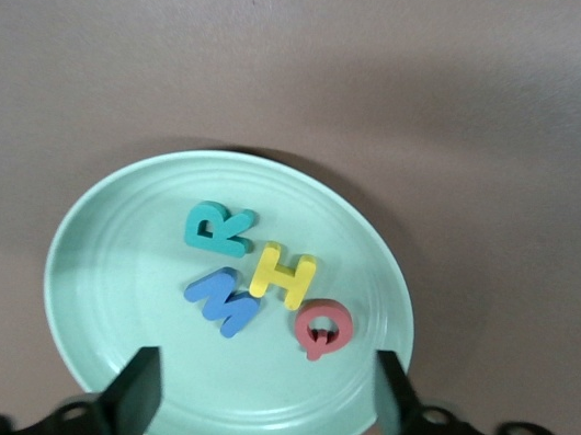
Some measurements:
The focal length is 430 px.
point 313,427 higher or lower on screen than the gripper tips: lower
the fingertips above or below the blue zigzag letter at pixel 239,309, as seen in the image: below
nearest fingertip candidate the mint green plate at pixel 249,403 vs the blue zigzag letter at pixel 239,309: the blue zigzag letter
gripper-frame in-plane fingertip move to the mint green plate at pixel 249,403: 1.9 cm left; 6.6 cm down
